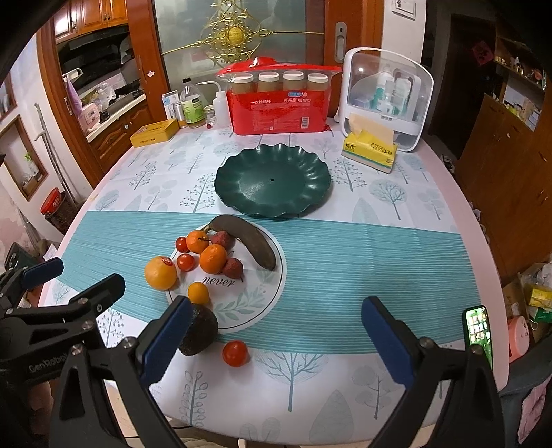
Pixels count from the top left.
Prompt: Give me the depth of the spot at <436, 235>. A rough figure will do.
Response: 35 cm

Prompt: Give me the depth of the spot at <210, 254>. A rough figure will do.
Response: 30 cm

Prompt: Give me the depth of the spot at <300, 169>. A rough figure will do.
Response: 46 cm

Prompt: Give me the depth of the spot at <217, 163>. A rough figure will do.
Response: 50 cm

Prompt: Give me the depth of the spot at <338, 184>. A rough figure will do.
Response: 44 cm

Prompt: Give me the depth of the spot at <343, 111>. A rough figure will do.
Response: 50 cm

